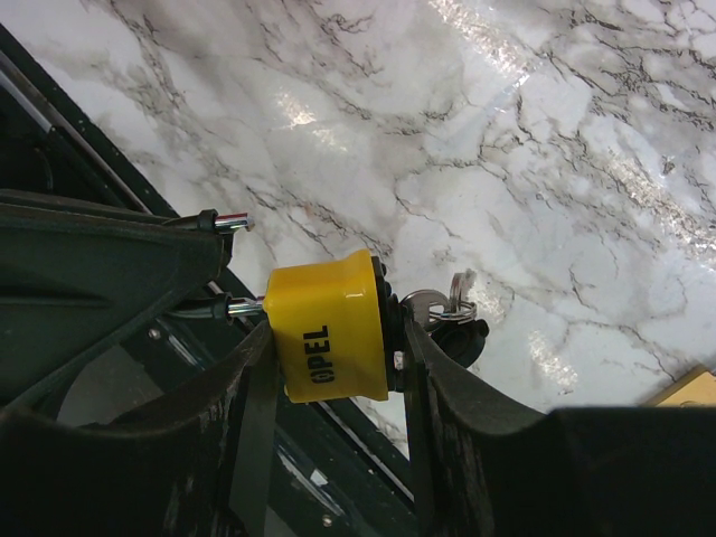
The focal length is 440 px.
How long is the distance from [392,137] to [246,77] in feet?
0.389

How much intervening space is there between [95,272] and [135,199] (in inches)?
11.73

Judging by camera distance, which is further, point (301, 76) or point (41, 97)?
point (41, 97)

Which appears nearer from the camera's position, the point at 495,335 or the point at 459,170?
the point at 459,170

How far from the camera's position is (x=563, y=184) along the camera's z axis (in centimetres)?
26.9

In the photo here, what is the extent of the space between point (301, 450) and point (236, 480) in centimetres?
34.5

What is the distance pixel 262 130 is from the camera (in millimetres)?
326

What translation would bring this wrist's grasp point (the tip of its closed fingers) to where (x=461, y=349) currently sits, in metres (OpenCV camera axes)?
(0.041, 0.008, 0.005)

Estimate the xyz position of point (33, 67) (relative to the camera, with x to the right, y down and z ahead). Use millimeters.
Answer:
(-291, -180, 385)

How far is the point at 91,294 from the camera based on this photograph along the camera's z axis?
0.411 feet

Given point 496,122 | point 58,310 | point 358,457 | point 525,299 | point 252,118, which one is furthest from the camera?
point 358,457

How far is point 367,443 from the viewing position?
14.79 inches

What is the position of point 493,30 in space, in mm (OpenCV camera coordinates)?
(79, -143, 259)

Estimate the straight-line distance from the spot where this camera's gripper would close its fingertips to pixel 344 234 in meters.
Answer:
0.184

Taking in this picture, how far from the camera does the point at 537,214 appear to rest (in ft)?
0.914

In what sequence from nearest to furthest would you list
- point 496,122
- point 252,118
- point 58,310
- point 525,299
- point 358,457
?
point 58,310 → point 496,122 → point 525,299 → point 252,118 → point 358,457

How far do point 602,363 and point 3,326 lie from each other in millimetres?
314

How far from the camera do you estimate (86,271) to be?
124 mm

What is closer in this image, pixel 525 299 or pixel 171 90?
pixel 525 299

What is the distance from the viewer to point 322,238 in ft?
1.096

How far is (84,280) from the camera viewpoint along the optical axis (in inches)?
4.88

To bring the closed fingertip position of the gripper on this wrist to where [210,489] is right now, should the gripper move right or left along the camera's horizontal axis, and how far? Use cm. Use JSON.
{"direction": "left", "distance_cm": 1.8}

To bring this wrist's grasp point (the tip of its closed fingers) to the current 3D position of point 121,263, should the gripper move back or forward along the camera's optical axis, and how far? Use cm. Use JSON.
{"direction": "back", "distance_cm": 2.4}

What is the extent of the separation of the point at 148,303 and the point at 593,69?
10.24 inches

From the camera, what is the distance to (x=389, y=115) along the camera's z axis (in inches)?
11.51

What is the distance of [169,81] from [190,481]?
356 millimetres

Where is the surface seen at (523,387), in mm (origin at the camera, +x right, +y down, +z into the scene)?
(116, 84, 313)
